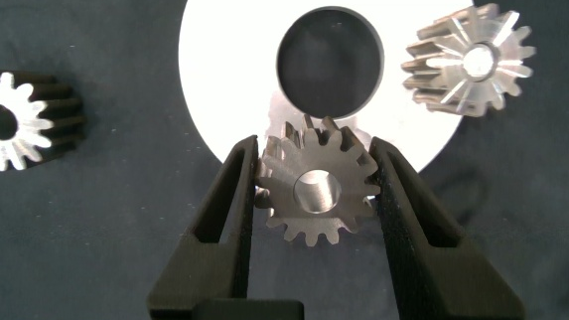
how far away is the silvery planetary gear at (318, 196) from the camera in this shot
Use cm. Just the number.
11.2
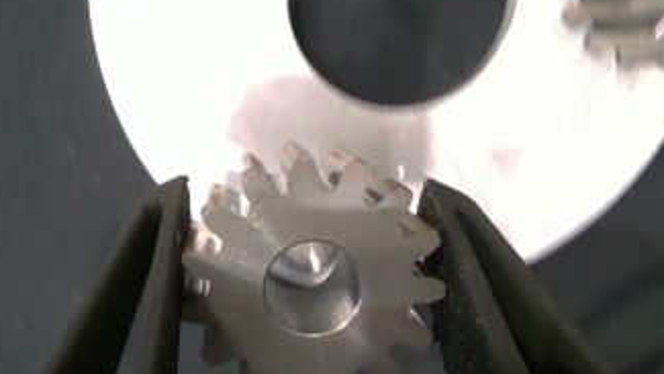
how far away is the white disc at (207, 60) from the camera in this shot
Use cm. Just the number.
14.5
